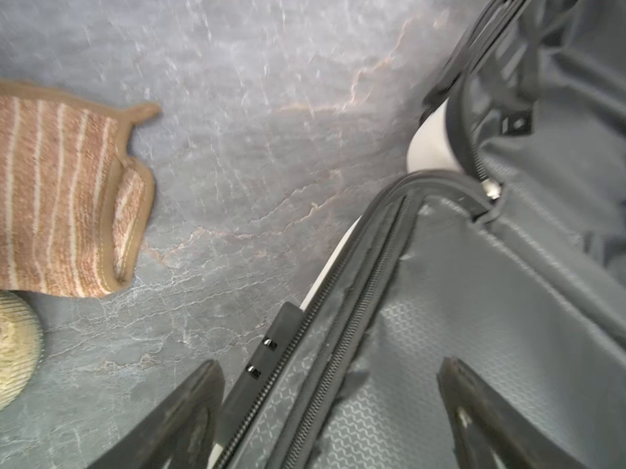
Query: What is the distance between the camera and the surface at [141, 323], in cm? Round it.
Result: 21 cm.
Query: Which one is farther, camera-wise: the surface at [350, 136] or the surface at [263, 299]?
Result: The surface at [350, 136].
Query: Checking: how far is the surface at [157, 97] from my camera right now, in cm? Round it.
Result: 23 cm.
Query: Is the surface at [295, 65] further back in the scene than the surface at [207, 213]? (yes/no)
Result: Yes.
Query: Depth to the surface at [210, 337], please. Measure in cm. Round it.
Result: 22 cm.
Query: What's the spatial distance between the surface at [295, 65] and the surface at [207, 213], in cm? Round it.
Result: 16 cm.
